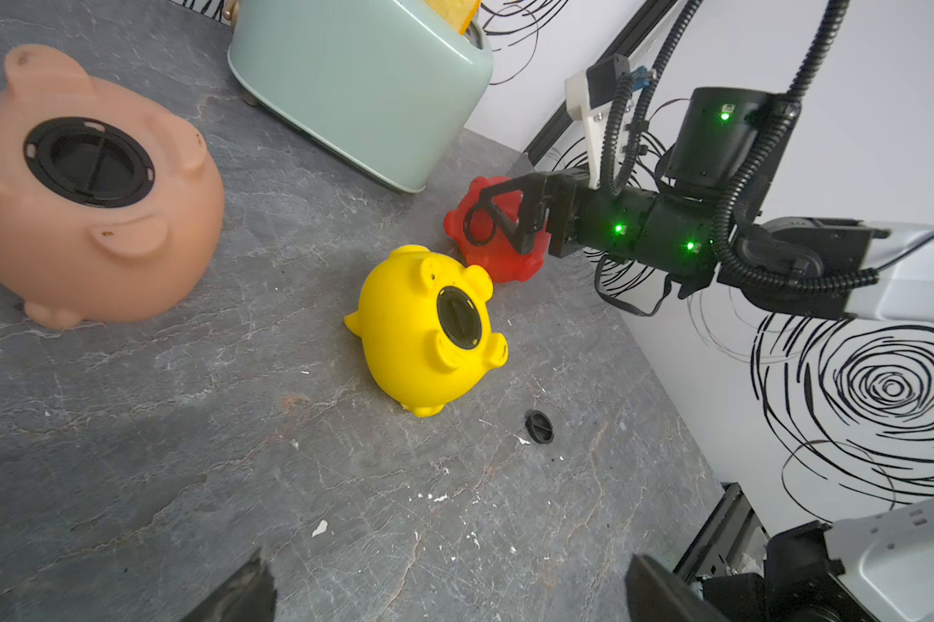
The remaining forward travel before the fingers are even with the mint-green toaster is 368 mm.
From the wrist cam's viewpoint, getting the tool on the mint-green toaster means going up.
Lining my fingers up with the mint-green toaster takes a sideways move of 77 mm to the left.
